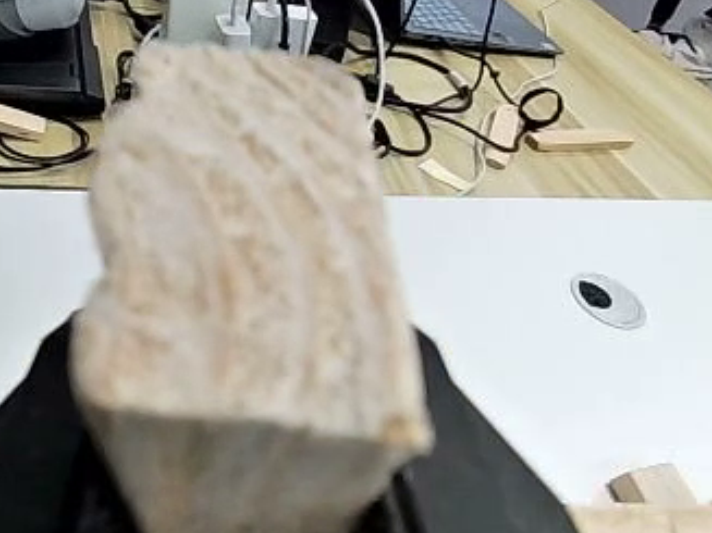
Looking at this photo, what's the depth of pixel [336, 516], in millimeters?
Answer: around 65 mm
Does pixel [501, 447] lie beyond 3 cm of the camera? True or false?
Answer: true
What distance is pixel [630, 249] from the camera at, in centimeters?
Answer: around 63 cm
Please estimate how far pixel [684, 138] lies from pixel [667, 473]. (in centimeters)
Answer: around 56 cm
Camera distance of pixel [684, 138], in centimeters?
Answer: around 87 cm
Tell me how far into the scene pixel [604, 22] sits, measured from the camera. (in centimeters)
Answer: around 111 cm
